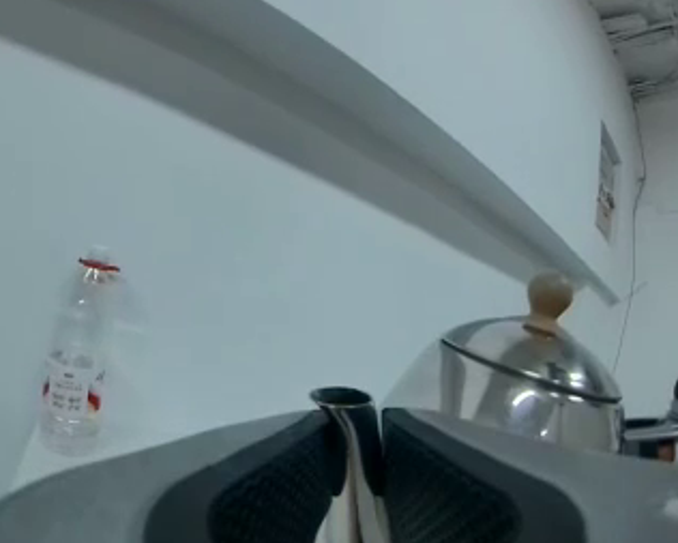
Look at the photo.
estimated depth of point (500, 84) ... 72.6 cm
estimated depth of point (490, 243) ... 98.8 cm
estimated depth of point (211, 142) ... 54.3 cm
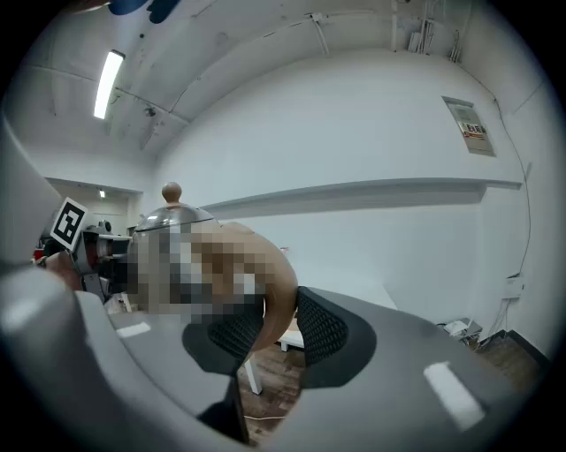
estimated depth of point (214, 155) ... 123.4 cm
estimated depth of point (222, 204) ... 125.2 cm
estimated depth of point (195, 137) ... 146.3 cm
